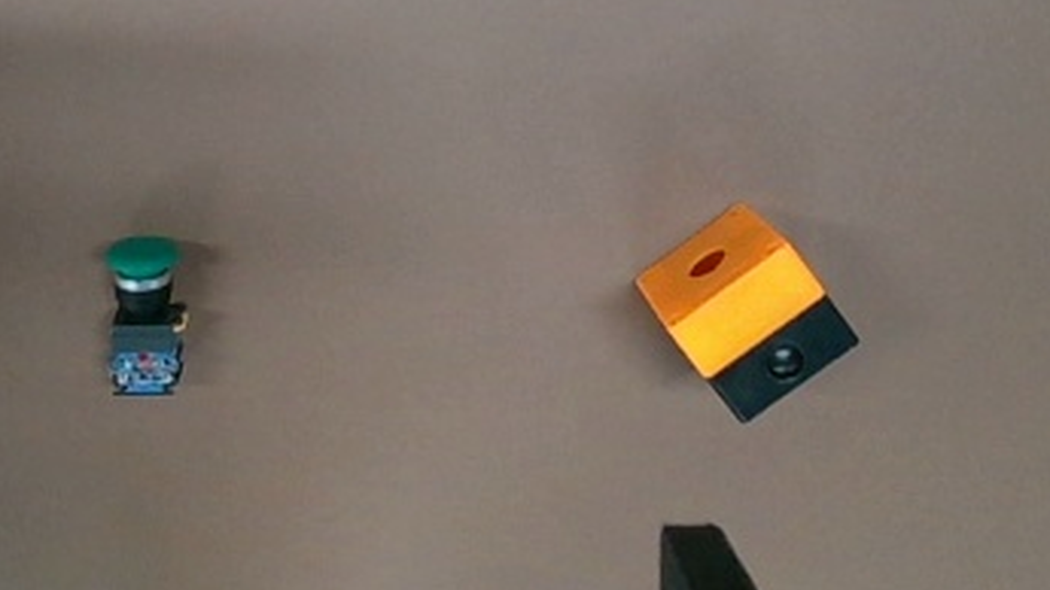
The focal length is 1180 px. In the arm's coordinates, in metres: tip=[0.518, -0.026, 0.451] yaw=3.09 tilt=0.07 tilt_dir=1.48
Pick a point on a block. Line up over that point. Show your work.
Block: pixel (738, 299)
Where the gripper would land: (362, 70)
Offset right in the picture ≈ 0.181 m
Offset up in the picture ≈ -0.104 m
Picture right, in the arm's axes = (cos(yaw), sin(yaw)) = (cos(3.09), sin(3.09)) = (-0.999, 0.052)
Picture up, in the arm's axes = (-sin(yaw), cos(yaw)) = (-0.052, -0.999)
Move = offset right × picture right + offset up × picture up = 0.181 × (-0.999, 0.052) + (-0.104) × (-0.052, -0.999) = (-0.175, 0.113) m
New position = tip + move = (0.518, -0.026) + (-0.175, 0.113) = (0.343, 0.087) m
Length of the move = √((-0.175)² + 0.113²) = 0.208 m
Lined up already (within 0.02 m)? 0.208 ≥ 0.02, so no
